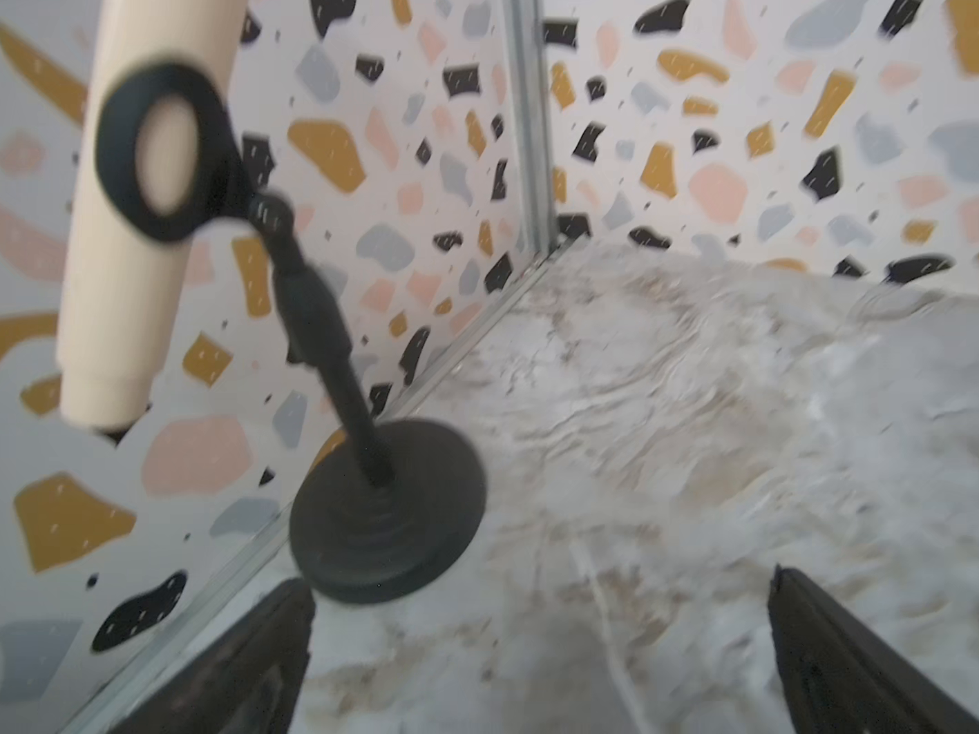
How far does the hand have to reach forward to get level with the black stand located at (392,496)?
around 13.8 centimeters
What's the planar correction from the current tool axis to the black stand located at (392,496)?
left by 8.4 centimeters; down by 11.0 centimeters
